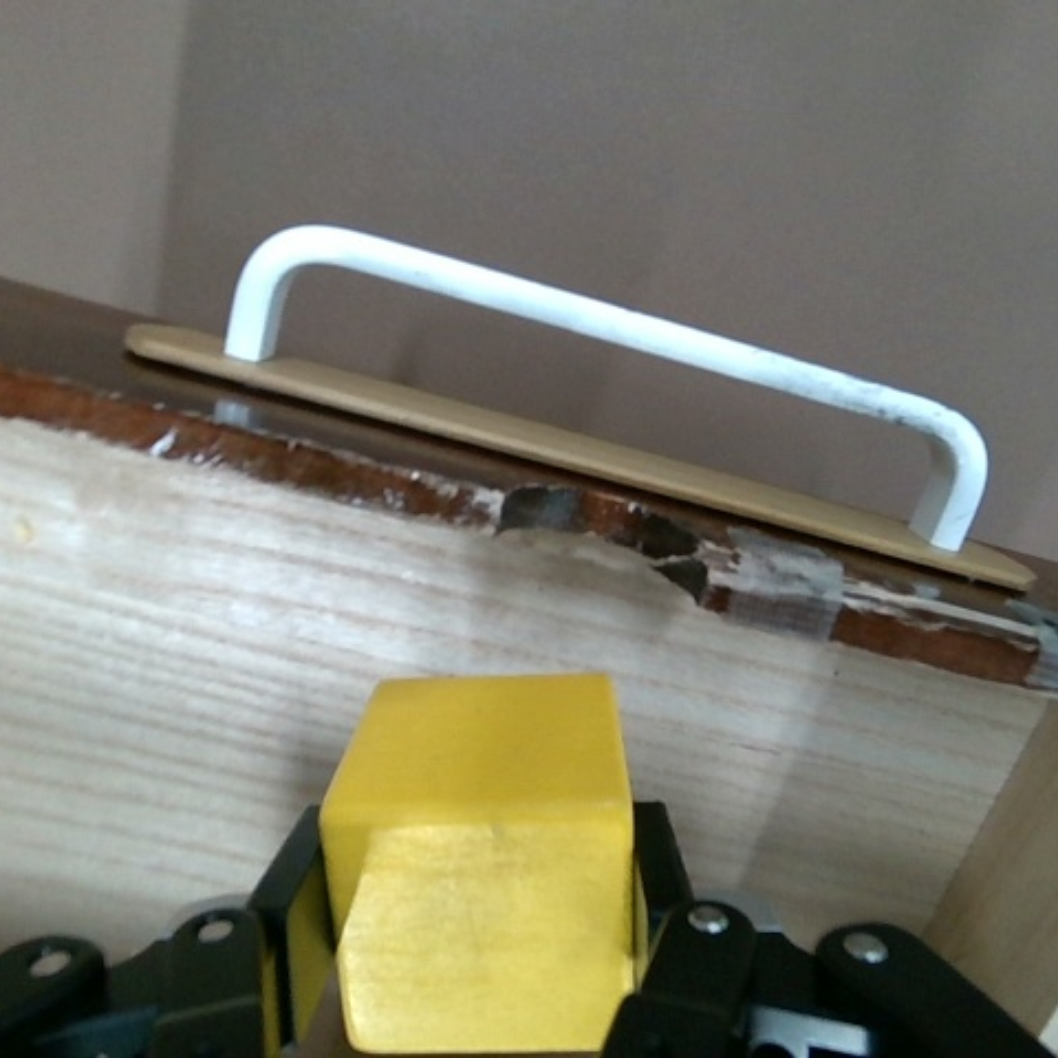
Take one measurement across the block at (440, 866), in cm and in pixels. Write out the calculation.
Real size ≈ 4.8 cm
Edge pixels: (326, 871), (634, 859)
Apparent size = √((634 - 326)² + (871 - 859)²) = 308 px
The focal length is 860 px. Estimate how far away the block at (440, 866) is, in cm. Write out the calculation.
Distance from the camera = focal length × real size / apparent size = 860 × 4.8 / 308 = 13.4 cm
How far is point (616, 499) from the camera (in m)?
0.165
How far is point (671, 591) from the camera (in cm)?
22.5
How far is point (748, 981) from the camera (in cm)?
10.3
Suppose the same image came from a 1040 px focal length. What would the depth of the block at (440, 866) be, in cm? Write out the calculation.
Distance from the camera = focal length × real size / apparent size = 1040 × 4.8 / 308 = 16.2 cm
